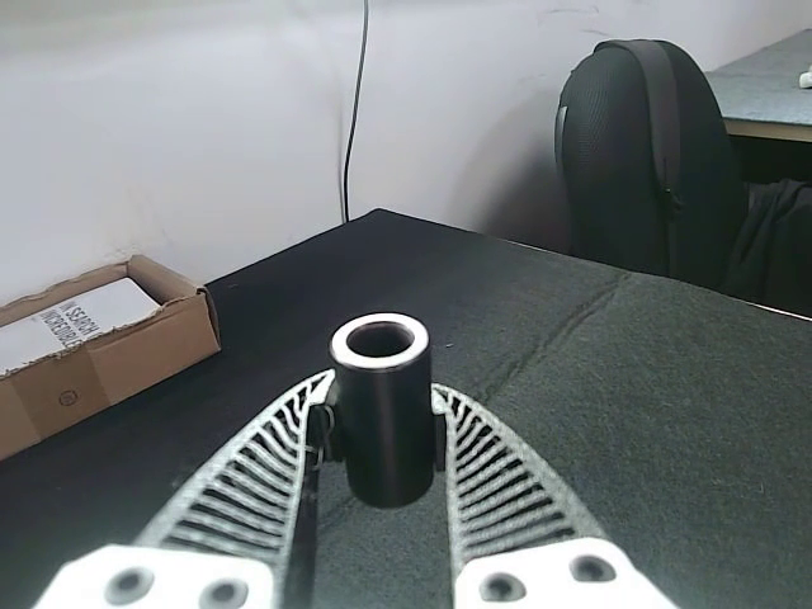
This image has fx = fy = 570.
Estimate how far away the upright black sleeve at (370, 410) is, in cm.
11.7
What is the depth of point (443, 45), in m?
0.666
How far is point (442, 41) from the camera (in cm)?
66.3
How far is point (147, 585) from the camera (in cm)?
7.3
